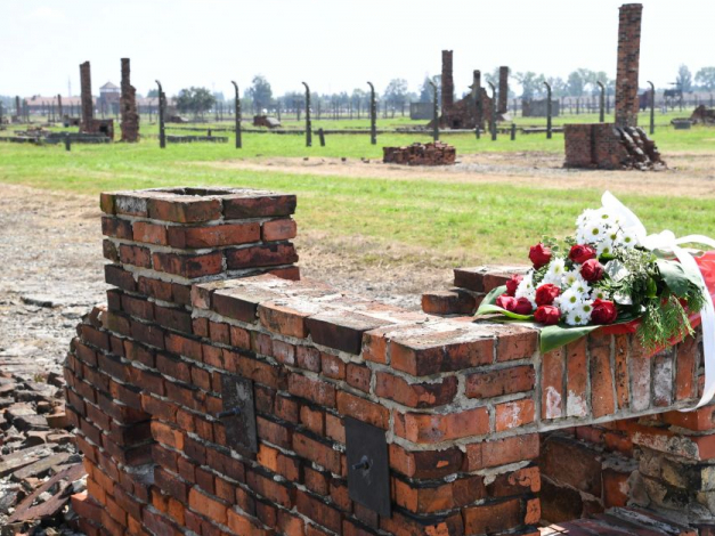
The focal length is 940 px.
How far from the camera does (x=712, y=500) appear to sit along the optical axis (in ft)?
9.42

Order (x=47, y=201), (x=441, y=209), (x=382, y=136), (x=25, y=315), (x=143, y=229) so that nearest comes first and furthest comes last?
(x=143, y=229) < (x=25, y=315) < (x=441, y=209) < (x=47, y=201) < (x=382, y=136)

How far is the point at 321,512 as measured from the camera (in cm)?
277

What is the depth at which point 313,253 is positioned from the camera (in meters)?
11.6

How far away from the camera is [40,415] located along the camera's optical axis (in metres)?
5.67

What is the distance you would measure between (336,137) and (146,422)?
41.4m

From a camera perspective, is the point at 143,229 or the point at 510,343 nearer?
the point at 510,343

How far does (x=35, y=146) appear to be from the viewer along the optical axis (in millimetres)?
36066

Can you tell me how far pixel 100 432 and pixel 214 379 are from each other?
3.56 feet

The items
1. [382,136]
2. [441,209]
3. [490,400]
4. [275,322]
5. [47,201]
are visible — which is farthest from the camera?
[382,136]

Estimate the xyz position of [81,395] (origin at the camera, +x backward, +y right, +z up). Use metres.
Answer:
(-4.30, -1.25, -0.58)

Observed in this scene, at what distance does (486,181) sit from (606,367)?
18105mm

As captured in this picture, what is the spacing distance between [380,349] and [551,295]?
0.53 m

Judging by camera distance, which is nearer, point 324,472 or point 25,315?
point 324,472

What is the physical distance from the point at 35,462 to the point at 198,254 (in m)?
2.25

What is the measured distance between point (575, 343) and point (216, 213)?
57.8 inches

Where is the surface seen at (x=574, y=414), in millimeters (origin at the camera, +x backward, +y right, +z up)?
(-2564, 595, -402)

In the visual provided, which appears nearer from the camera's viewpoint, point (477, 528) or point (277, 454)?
point (477, 528)

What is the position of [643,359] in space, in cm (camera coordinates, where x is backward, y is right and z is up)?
(-265, 82, -26)

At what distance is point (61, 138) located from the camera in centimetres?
3764

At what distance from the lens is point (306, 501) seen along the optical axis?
2.85m

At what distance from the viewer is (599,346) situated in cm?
257

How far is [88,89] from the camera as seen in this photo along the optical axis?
42.9 meters
